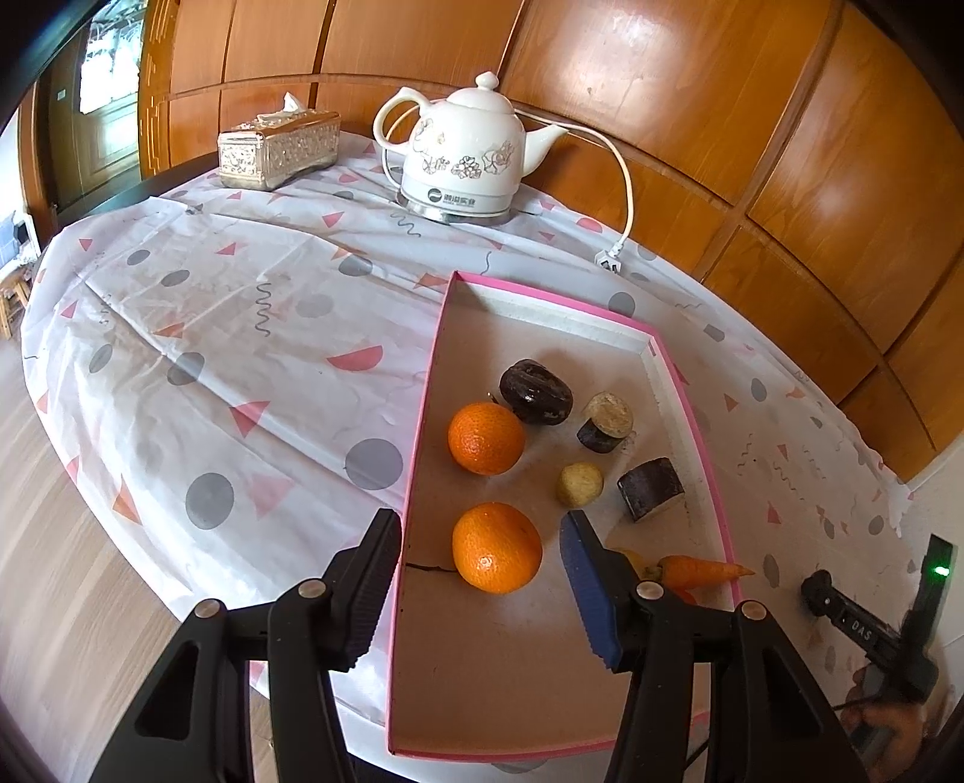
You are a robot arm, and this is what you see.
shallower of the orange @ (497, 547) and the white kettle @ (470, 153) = the orange
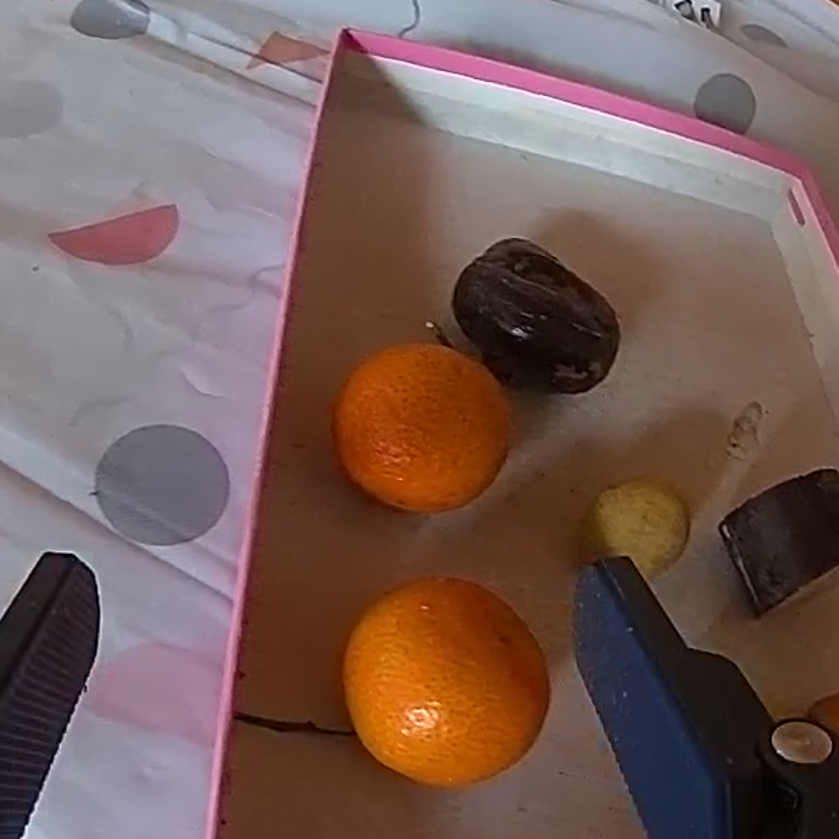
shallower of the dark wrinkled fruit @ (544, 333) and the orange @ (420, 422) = the orange
